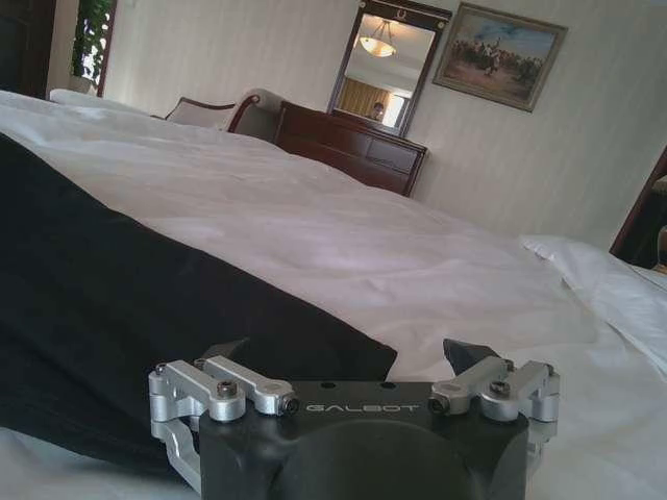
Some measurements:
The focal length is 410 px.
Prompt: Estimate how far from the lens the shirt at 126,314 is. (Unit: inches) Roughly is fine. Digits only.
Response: 10

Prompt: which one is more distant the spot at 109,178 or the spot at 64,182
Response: spot at 109,178

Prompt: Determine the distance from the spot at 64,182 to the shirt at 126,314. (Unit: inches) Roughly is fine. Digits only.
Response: 7

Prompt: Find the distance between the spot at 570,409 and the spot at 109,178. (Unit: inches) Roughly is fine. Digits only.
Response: 20

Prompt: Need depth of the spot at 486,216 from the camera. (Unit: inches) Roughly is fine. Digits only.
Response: 132

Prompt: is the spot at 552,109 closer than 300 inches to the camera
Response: yep

